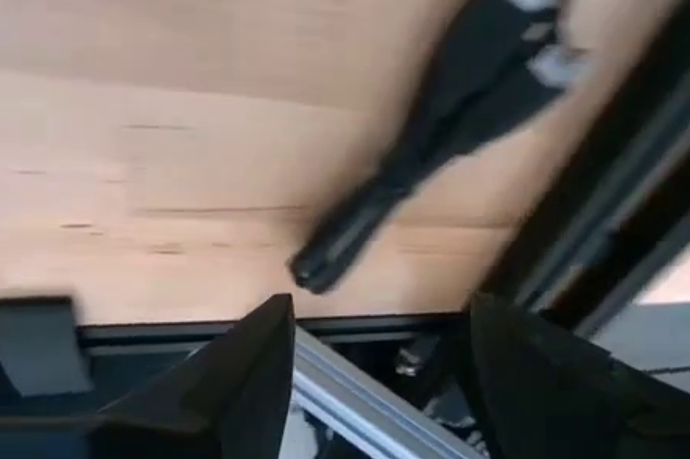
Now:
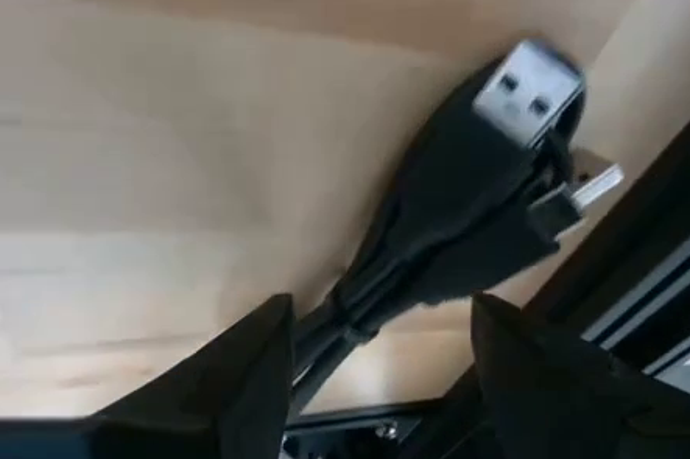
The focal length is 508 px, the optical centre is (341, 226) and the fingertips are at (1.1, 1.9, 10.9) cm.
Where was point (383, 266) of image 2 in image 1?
[424, 125]
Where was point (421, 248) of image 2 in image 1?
[456, 103]
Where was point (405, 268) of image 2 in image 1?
[441, 125]
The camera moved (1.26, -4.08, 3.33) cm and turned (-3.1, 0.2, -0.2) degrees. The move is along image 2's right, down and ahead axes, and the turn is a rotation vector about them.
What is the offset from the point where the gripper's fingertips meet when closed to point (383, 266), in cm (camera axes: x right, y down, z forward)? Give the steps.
Match in image 1: (424, 125)
Lens distortion: small
With the camera's turn undone = (424, 125) rotated by (3.1, -0.2, 0.2) degrees = (424, 96)
Disparity in y = 96 - 266 = -170 px
Pixels from centre = 96 - 226 = -130 px
Depth = (focal length * move down - pixels from centre * move ahead) / disparity = (508 * (-4.08) - (-130) * 3.33) / (-170) = (-2072.64 - (-432.9)) / (-170) = -1639.74 / (-170) = 9.6 cm
Right of the camera = (x - centre x) * depth / focal length = (383 - 341) * 9.6 / 508 = 0.8 cm
Down from the camera = (y - centre y) * depth / focal length = (266 - 226) * 9.6 / 508 = 0.8 cm
From the fingertips = (right, down, depth) - fingertips = (0.8, 0.8, 9.6) - (1.1, 1.9, 10.9) = (-0.3, -1.1, -1.3) cm
Would closing now pinch that exact spot? maybe
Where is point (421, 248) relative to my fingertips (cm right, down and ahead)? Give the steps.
Match in image 1: (456, 103)
Lens distortion: small
With the camera's turn undone = (456, 103) rotated by (3.1, -0.2, 0.2) degrees = (456, 74)
Disparity in y = 74 - 248 = -174 px
Pixels from centre = 74 - 226 = -152 px
Depth = (focal length * move down - pixels from centre * move ahead) / disparity = (508 * (-4.08) - (-152) * 3.33) / (-174) = (-2072.64 - (-506.16)) / (-174) = -1566.48 / (-174) = 9.0 cm
Right of the camera = (x - centre x) * depth / focal length = (421 - 341) * 9.0 / 508 = 1.4 cm
Down from the camera = (y - centre y) * depth / focal length = (248 - 226) * 9.0 / 508 = 0.4 cm
From the fingertips = (right, down, depth) - fingertips = (1.4, 0.4, 9.0) - (1.1, 1.9, 10.9) = (0.3, -1.5, -1.9) cm
Would closing now pinch that exact spot? no
